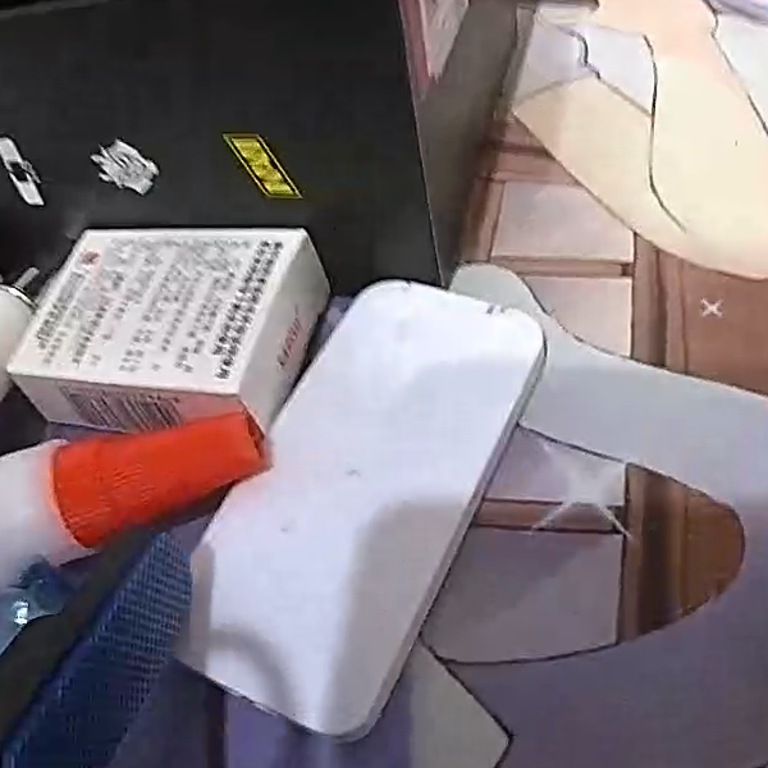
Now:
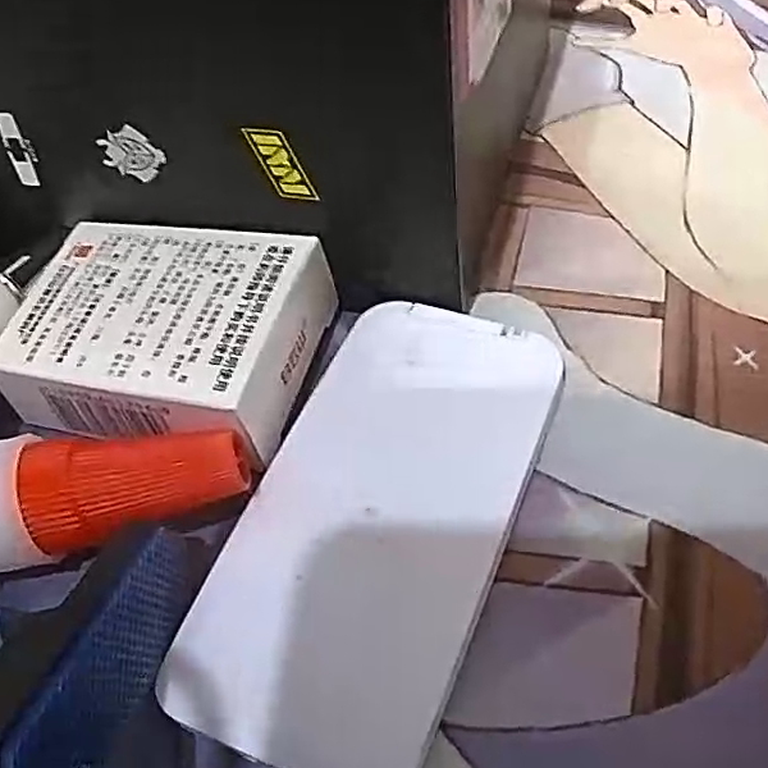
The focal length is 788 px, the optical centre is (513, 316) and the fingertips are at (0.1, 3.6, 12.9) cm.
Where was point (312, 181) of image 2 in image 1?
[294, 179]
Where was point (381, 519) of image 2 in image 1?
[377, 483]
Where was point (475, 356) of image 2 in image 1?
[461, 331]
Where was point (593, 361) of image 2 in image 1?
[569, 322]
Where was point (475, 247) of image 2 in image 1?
[452, 226]
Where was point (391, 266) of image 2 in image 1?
[377, 249]
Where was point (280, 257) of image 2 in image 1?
[272, 251]
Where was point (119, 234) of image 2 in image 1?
[123, 240]
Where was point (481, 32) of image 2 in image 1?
[438, 29]
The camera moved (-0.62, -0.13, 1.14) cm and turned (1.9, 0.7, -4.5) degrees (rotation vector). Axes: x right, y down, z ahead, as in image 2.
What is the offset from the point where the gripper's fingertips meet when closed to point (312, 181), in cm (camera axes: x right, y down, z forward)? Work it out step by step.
In image 1: (294, 179)
Lens distortion: too large to triangulate
Depth ≈ 13.9 cm
Right of the camera ≈ -3.7 cm
Down from the camera ≈ -2.5 cm
Offset = (right, down, depth) - fingertips = (-3.7, -2.5, 13.9) - (0.1, 3.6, 12.9) = (-3.8, -6.1, 1.0) cm
Is that point where the fingertips would close? no
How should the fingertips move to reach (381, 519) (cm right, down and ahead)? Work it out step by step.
In image 1: (377, 483)
Lens distortion: small
Corrected for the turn = (377, 483) rotated by (-1.9, -0.7, 4.5) degrees = (352, 499)
Disparity in x = 352 - 381 = -29 px
Pixels from centre = 352 - 513 = -161 px
Depth = (focal length · move right - pixels from centre · move ahead) / disparity = (788 · (-0.62) - (-161) · 1.14) / (-29) = (-488.56 - (-183.54)) / (-29) = -305.02 / (-29) = 10.5 cm
Right of the camera = (x - centre x) · depth / focal length = (381 - 513) · 10.5 / 788 = -1.8 cm
Down from the camera = (y - centre y) · depth / focal length = (519 - 316) · 10.5 / 788 = 2.7 cm
Offset = (right, down, depth) - fingertips = (-1.8, 2.7, 10.5) - (0.1, 3.6, 12.9) = (-1.9, -0.9, -2.4) cm
Is that point where the fingertips would close? maybe
